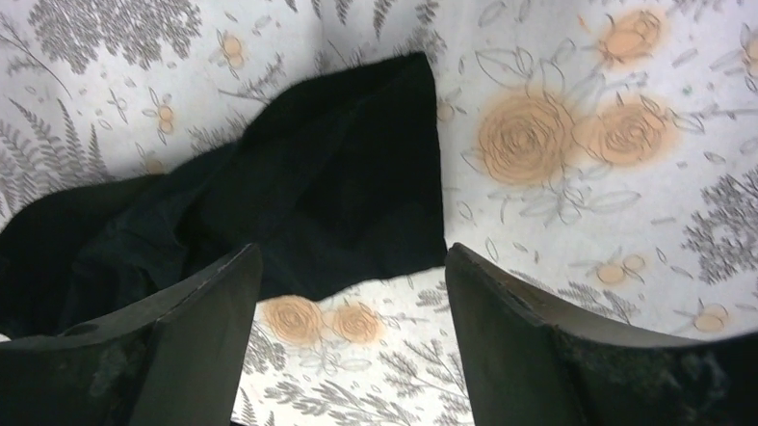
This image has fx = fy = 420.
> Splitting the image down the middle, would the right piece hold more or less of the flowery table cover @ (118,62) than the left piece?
less
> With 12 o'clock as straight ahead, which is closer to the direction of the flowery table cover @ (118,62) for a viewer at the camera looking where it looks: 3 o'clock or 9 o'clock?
9 o'clock
